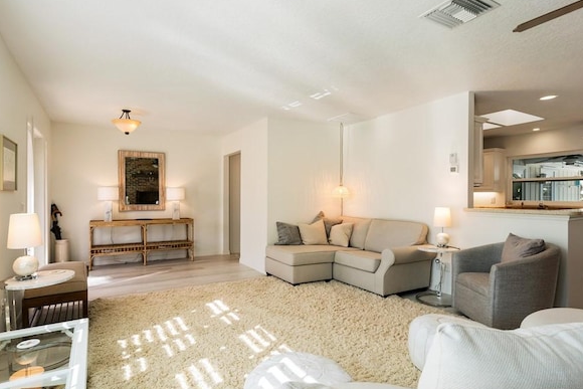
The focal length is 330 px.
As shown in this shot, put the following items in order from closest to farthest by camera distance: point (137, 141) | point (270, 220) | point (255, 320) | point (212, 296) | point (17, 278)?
point (17, 278) < point (255, 320) < point (212, 296) < point (270, 220) < point (137, 141)

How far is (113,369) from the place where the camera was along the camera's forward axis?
224 cm

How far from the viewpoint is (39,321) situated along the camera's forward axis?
10.2 ft

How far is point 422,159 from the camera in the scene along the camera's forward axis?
15.2 feet

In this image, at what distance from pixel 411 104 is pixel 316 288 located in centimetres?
284

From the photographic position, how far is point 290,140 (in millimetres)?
5509

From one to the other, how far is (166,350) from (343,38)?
2.86 meters

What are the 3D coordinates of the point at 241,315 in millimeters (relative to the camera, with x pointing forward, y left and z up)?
(3333, 514, -1243)

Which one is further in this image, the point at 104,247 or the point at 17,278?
the point at 104,247

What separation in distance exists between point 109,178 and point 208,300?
3651 mm

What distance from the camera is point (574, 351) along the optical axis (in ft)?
2.48

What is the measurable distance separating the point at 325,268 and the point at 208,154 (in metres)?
3.67

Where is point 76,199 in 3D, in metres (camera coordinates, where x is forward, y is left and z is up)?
(5.77, 3.86, -0.09)

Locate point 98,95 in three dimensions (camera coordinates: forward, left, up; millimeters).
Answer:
(4096, 2455, 1247)

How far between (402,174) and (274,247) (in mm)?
2206

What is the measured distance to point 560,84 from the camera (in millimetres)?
3814

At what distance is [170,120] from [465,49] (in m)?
4.41

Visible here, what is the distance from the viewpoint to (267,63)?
3140 millimetres

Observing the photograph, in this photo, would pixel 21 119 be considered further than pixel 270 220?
No

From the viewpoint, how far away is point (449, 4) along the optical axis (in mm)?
2199

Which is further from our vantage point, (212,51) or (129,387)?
(212,51)

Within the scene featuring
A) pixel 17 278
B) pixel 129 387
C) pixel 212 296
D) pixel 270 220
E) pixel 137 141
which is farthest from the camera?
pixel 137 141

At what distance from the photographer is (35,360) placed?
179cm
